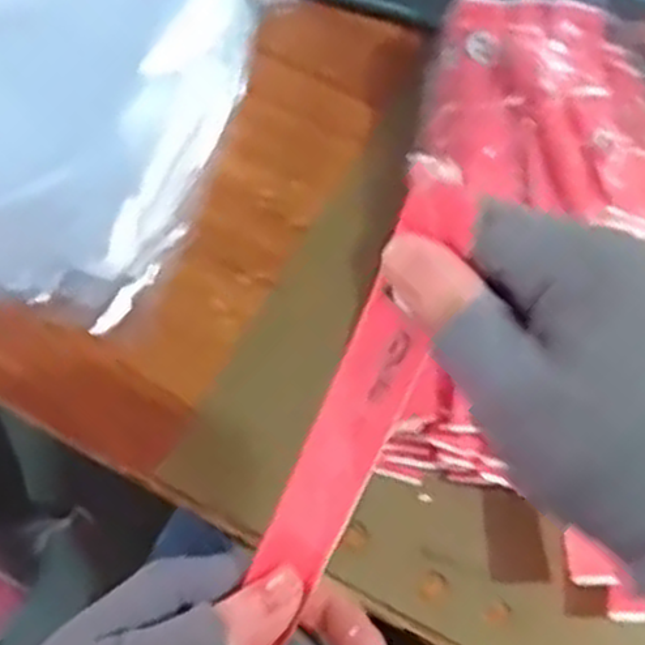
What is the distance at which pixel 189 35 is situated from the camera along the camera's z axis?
56.5 centimetres

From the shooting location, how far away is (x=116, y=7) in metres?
0.57

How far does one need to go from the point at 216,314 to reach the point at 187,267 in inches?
1.17

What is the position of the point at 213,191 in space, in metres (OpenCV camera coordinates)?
(-0.058, -0.070, 0.560)

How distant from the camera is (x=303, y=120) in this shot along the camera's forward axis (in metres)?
0.57

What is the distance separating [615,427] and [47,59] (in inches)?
16.42

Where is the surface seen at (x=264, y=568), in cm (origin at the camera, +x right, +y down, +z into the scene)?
(-1.9, 8.0, 31.5)

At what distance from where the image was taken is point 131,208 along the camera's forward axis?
529 millimetres

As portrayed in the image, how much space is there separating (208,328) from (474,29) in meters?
0.21

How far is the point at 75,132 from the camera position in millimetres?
547

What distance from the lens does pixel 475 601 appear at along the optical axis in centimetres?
47.8

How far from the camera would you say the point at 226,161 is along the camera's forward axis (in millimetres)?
567

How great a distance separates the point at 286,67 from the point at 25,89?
0.466 feet

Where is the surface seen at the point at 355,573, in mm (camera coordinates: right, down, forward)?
(17, 126, 482)

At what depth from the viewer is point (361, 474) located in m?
0.30

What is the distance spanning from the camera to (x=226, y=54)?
57.2cm

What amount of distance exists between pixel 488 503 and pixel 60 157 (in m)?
0.29
